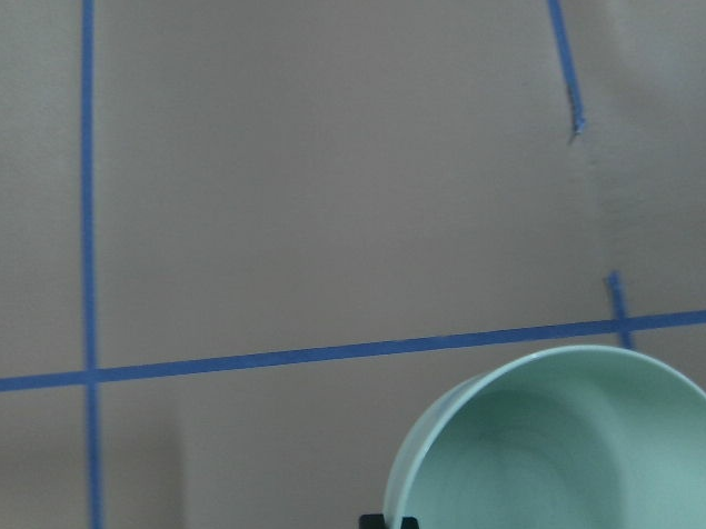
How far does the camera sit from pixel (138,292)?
40.0 centimetres
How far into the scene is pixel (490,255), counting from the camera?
39.7 centimetres
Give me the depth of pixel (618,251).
39.4 centimetres
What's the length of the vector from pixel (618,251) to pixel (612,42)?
17.8 centimetres
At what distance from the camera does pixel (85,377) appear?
38.9 centimetres
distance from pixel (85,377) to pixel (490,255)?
32.2 centimetres
